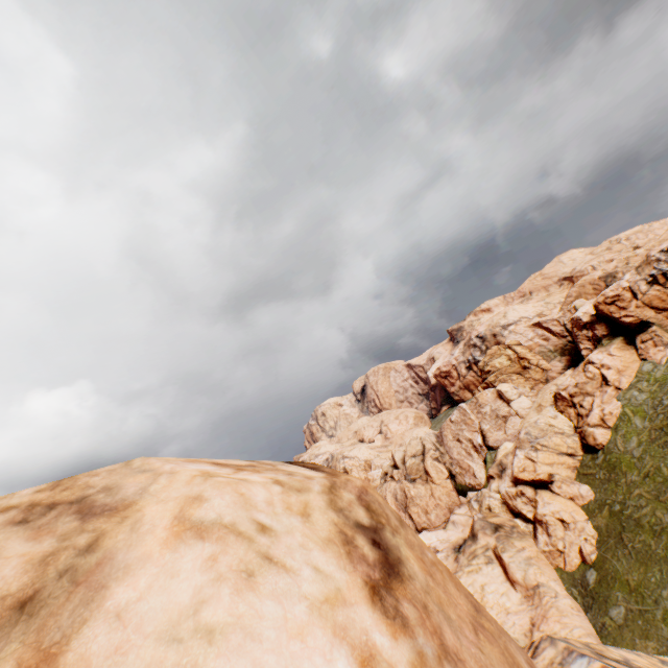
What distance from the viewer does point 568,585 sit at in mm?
22250

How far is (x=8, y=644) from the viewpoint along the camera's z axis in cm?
116

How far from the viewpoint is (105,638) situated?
3.89 ft

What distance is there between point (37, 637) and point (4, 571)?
1.31ft

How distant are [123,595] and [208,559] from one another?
32 cm

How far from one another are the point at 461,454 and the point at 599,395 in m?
14.7

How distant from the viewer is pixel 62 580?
1.37 m

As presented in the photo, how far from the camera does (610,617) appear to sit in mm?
18656

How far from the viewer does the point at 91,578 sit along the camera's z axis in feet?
4.53

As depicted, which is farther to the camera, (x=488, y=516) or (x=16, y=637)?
(x=488, y=516)

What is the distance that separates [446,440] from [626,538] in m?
19.5

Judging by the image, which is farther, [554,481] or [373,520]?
[554,481]

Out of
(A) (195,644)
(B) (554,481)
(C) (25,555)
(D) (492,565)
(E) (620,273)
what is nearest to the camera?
(A) (195,644)

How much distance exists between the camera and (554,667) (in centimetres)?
504

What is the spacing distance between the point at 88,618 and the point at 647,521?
29196 mm

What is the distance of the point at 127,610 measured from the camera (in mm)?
1274

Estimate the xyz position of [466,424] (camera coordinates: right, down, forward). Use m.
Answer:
(14.94, 10.21, 37.78)

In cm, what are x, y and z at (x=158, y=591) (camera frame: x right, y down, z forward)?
(-71, 104, 134)

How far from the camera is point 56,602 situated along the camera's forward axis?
1.29 meters

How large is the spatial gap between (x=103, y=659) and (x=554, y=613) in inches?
1107

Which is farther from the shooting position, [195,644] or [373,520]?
[373,520]

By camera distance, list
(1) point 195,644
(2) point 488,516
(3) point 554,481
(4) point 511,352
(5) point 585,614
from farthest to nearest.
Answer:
(4) point 511,352 → (2) point 488,516 → (3) point 554,481 → (5) point 585,614 → (1) point 195,644

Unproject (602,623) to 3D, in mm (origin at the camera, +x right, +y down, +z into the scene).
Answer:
(15113, 16287, 18781)
